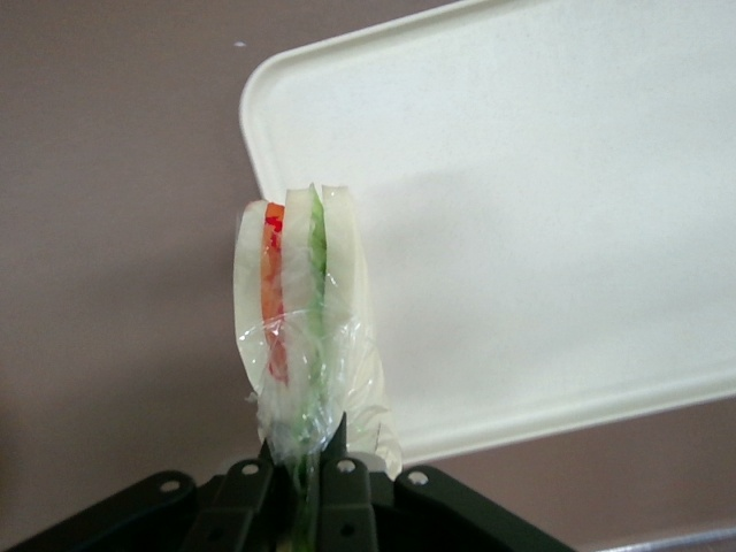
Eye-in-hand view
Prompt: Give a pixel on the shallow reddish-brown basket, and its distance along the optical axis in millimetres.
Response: Can't see any shallow reddish-brown basket

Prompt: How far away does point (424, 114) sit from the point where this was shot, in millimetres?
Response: 260

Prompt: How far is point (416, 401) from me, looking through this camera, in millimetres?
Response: 306

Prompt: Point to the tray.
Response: (552, 207)

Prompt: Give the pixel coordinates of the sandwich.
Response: (301, 312)

